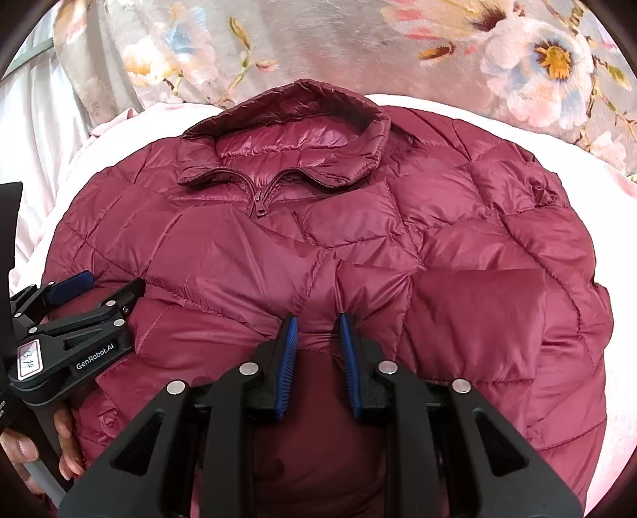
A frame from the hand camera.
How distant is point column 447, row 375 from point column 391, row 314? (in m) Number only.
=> 0.040
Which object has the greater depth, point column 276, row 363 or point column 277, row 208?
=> point column 277, row 208
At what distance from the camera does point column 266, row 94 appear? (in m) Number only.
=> 0.224
